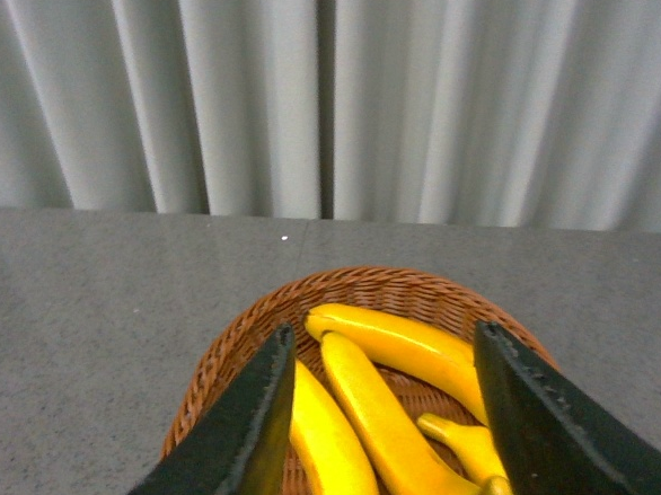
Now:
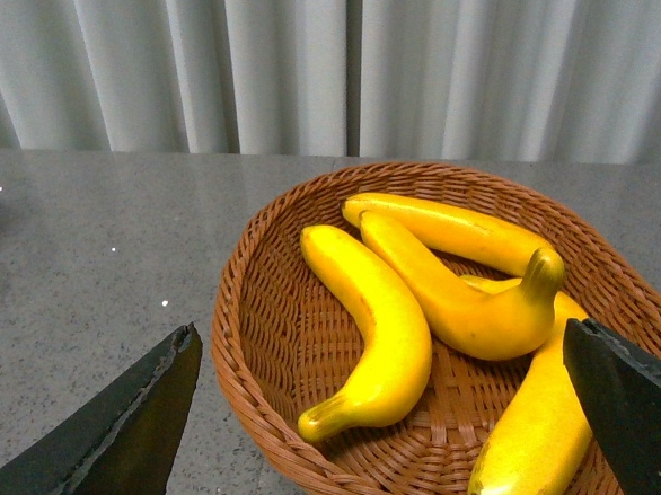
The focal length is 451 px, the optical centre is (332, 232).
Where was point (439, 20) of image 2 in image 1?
[416, 86]
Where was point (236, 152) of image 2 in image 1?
[206, 212]
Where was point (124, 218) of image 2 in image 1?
[80, 310]
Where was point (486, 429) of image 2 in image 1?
out of view
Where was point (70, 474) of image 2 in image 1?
on the gripper
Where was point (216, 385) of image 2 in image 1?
out of view
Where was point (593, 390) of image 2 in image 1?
on the gripper
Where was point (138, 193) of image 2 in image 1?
[97, 272]
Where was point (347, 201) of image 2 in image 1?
[310, 315]
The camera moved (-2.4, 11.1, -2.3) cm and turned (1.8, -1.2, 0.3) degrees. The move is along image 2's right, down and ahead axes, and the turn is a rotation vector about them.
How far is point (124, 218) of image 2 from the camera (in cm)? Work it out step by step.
Match in image 1: (80, 310)
Lens distortion: small
With the camera's turn undone = (80, 310) rotated by (-1.8, 1.2, -0.3) degrees = (91, 325)
Shift in y = 325 − 218 = 107 px
Pixels from centre = 325 − 232 = 93 px
Depth = (focal length × move down − pixels from centre × move ahead) / shift = (451 × 11.1 − 93 × (-2.3)) / 107 = (5006.1 − (-213.9)) / 107 = 5220 / 107 = 48.8 cm
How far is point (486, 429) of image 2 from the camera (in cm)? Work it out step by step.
Match in image 1: out of view, so can't triangulate
Estimated depth ≈ 25.4 cm
